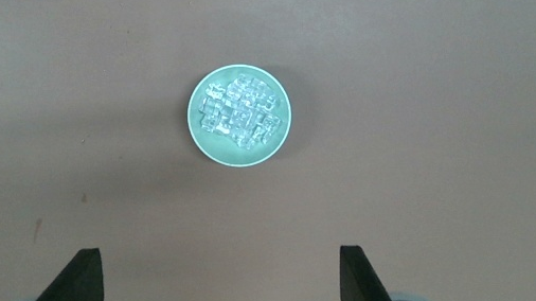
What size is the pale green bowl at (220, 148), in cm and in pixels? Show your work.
True size: about 13.5 cm
Opposite edges: (188, 116), (290, 116)
Apparent size = 290 - 188 = 102 px
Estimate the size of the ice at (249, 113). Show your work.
True size: about 10.9 cm
Opposite edges: (205, 91), (277, 127)
Apparent size = sqrt((277 - 205)^2 + (127 - 91)^2) = 80 px
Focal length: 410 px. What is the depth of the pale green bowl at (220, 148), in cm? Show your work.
Distance from the camera = focal length * true size / apparent size = 410 * 13.5 / 102 = 54.3 cm
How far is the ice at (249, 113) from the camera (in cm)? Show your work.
Distance from the camera = focal length * true size / apparent size = 410 * 10.9 / 80 = 55.9 cm
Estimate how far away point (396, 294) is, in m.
0.62
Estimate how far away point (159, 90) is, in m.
0.58
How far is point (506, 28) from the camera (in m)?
0.57
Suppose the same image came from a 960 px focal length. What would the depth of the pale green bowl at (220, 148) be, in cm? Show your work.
Distance from the camera = focal length * true size / apparent size = 960 * 13.5 / 102 = 127.1 cm
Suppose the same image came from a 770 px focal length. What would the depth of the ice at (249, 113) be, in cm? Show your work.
Distance from the camera = focal length * true size / apparent size = 770 * 10.9 / 80 = 104.9 cm
